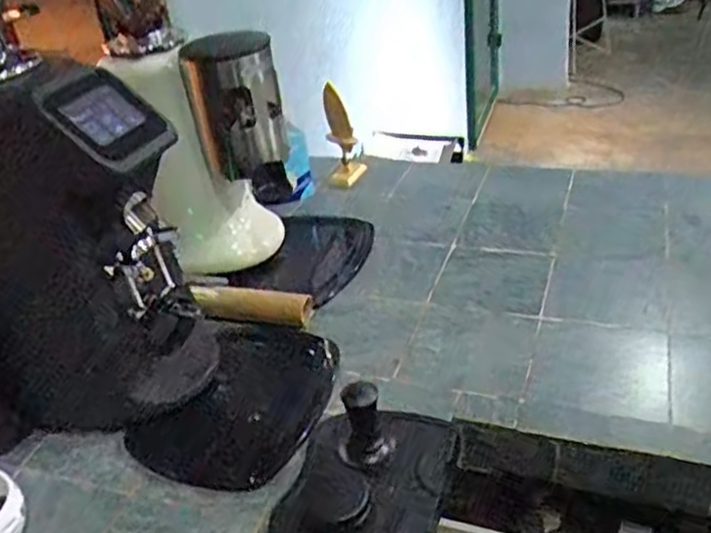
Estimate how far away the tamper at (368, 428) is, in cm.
67.8
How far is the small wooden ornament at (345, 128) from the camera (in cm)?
119.2
